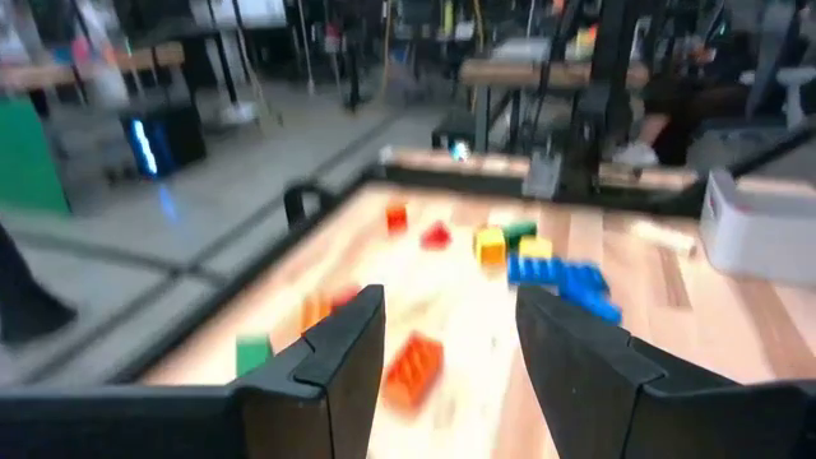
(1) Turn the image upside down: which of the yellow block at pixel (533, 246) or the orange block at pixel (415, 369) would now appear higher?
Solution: the orange block
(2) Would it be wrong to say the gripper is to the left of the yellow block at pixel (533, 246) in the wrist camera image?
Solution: no
